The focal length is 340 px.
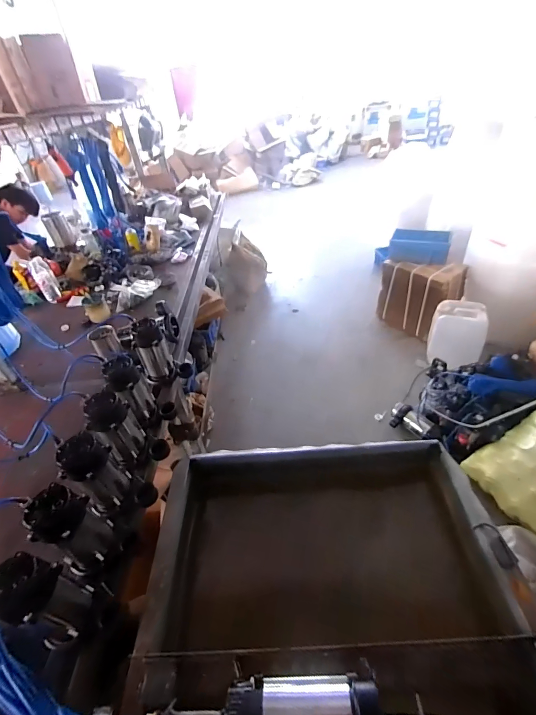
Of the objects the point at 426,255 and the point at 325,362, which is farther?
the point at 325,362

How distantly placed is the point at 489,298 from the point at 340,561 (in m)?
1.750

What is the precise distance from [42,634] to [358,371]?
89.26 inches

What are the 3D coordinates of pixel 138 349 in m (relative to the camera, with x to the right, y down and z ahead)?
(-0.414, -0.026, 1.084)

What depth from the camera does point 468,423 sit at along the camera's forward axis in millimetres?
1570

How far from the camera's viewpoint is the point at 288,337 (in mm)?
2720

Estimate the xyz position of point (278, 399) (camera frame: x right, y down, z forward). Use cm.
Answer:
(8.0, 31.4, 251.8)

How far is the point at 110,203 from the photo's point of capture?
172.2cm

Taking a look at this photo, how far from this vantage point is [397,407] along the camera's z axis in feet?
5.973

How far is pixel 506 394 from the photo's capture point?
151.5 cm

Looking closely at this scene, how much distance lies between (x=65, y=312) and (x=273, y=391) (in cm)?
143.4

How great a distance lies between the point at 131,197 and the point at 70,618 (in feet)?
8.495

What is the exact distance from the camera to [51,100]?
1.352m

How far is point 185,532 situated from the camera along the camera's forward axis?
847 millimetres

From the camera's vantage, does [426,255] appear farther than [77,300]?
Yes

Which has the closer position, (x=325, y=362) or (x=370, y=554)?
(x=370, y=554)

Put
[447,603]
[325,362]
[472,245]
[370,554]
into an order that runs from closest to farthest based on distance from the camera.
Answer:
[447,603], [370,554], [472,245], [325,362]

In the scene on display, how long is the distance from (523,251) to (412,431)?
3.757 ft

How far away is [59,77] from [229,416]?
193.9 cm

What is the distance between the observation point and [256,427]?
2385 millimetres

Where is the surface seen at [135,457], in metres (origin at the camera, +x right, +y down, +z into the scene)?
(-0.355, 0.269, 0.906)

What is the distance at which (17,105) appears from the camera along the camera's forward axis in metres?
1.165

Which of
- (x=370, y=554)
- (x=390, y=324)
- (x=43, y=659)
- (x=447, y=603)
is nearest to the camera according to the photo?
(x=43, y=659)
